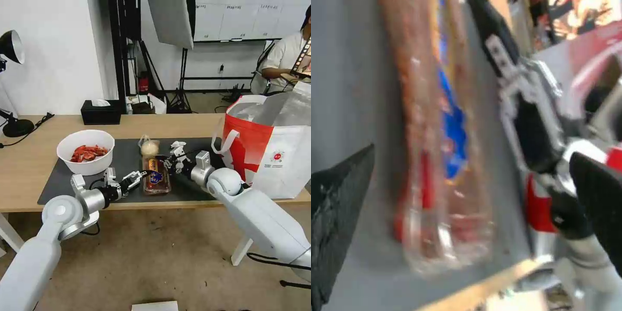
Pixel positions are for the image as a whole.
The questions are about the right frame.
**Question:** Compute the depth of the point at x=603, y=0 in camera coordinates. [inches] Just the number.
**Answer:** 57.2

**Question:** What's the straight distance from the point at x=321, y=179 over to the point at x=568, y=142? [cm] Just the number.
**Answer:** 17.4

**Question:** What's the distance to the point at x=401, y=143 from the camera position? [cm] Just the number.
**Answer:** 18.1

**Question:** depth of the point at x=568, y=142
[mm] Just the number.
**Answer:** 203

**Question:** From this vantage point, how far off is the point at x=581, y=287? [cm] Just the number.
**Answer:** 27.2

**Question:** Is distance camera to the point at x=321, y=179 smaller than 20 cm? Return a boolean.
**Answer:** True

